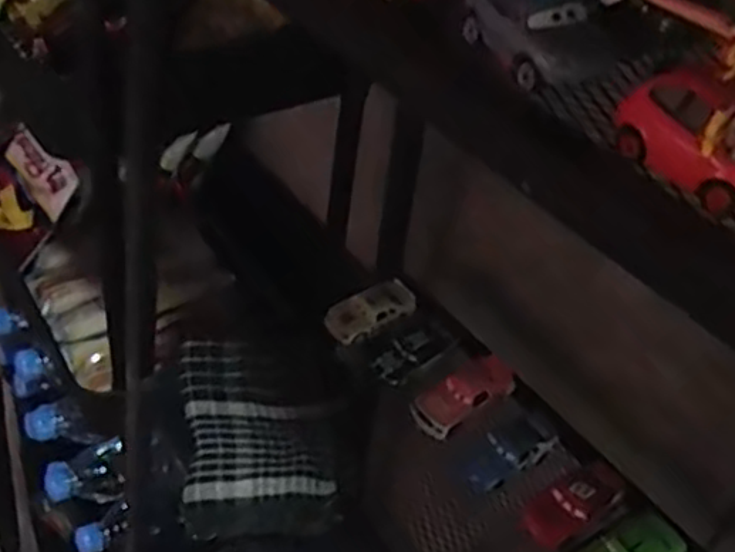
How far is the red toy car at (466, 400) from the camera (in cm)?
62.9
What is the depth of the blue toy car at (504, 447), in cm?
59.5
